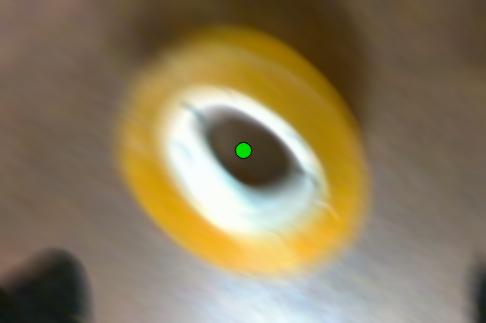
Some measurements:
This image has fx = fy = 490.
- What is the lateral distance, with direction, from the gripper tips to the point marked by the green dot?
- It comes to 10 millimeters to the left.
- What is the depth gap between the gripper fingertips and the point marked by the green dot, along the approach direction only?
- Approximately 39 millimeters.
